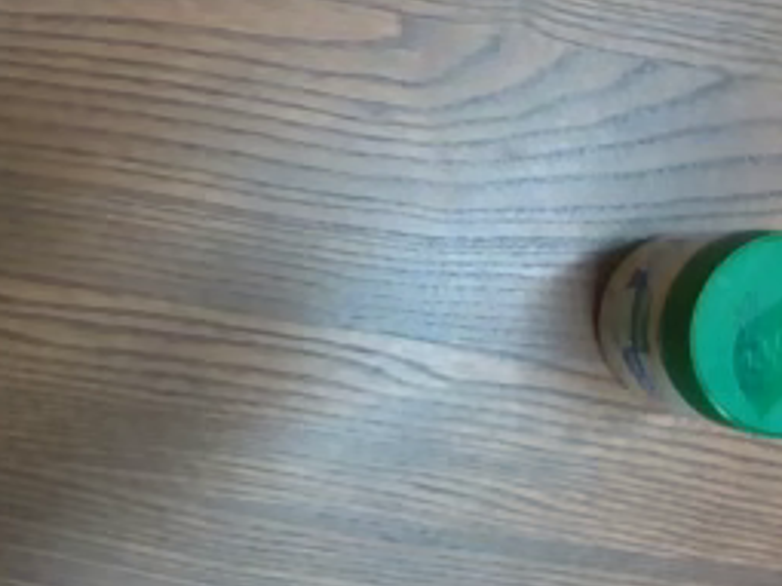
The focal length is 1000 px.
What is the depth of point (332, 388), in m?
0.387
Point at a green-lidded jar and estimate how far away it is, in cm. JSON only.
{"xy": [743, 317], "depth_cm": 30.8}
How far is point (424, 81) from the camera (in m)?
0.382
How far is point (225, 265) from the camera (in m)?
0.382
